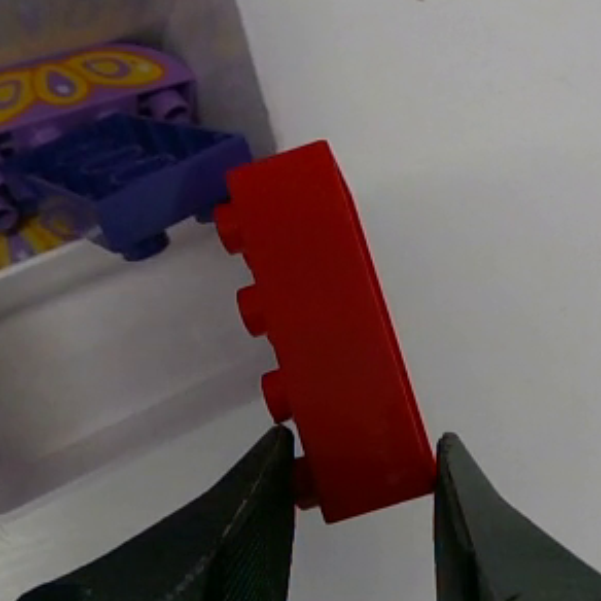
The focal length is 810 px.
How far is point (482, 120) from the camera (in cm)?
30.3
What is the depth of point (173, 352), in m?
0.257
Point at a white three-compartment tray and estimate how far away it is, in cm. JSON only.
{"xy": [36, 375], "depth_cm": 24.2}
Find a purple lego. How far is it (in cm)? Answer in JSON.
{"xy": [9, 112], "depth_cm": 18.5}
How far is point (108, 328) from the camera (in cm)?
25.0
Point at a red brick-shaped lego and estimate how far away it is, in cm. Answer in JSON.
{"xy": [313, 297], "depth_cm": 13.6}
